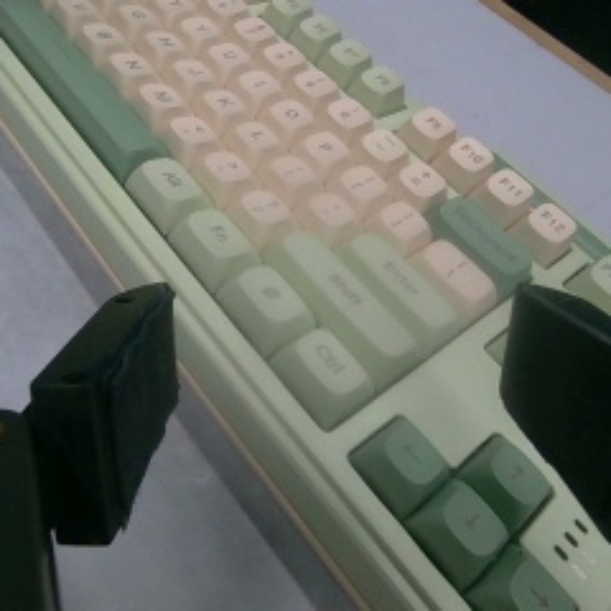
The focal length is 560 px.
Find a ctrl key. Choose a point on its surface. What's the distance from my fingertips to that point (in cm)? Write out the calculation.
Where the fingertips would meet: pixel (340, 337), depth ≈ 11.2 cm
Ctrl key: pixel (319, 367), depth ≈ 13.5 cm
Forward = object depth - fingertip depth = 13.5 - 11.2 = 2.3 cm
Right of the fingertips ≈ -0.3 cm
Down from the fingertips ≈ 0.9 cm
Distance = sqrt(forward^2 + right^2 + down^2) = sqrt(2.3^2 + (-0.3)^2 + 0.9^2) = 2.5 cm
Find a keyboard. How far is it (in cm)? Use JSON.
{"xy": [263, 184], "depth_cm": 17.6}
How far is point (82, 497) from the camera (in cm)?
6.9
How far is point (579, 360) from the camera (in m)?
0.082
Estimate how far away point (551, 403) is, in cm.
8.8
